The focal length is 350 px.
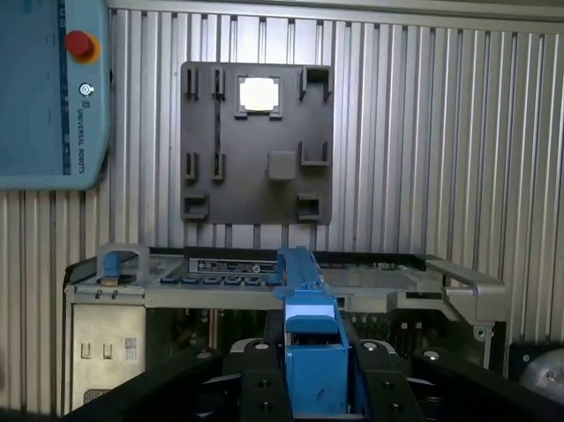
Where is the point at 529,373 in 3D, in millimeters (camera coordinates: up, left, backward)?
(-240, -363, -502)

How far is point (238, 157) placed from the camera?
0.470 meters

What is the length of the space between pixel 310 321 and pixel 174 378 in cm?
4.8

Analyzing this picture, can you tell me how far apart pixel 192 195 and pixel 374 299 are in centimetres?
24.9

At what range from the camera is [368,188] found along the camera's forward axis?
490mm

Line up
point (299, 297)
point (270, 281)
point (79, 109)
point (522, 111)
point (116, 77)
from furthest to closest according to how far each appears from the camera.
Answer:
point (522, 111), point (116, 77), point (79, 109), point (270, 281), point (299, 297)

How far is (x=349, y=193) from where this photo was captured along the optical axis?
485mm

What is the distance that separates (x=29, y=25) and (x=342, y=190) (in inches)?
17.50

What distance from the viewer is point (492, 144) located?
1.627 ft

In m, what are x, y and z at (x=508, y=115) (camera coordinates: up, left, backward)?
(0.137, -0.327, -0.498)

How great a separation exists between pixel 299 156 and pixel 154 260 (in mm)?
232

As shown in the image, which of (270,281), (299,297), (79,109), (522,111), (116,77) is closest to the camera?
(299,297)

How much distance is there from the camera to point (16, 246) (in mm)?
474

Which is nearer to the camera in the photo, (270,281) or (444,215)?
(270,281)

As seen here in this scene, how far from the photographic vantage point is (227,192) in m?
0.471

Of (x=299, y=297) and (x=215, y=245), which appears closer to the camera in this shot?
(x=299, y=297)

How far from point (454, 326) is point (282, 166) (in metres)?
0.274

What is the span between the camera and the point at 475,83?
0.493 metres

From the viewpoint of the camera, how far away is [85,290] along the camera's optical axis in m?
0.310

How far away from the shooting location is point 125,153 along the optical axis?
0.467m

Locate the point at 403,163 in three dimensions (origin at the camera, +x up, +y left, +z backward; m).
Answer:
(0.067, -0.171, -0.488)

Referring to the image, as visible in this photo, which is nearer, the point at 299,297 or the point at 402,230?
the point at 299,297

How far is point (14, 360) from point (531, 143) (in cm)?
80.3
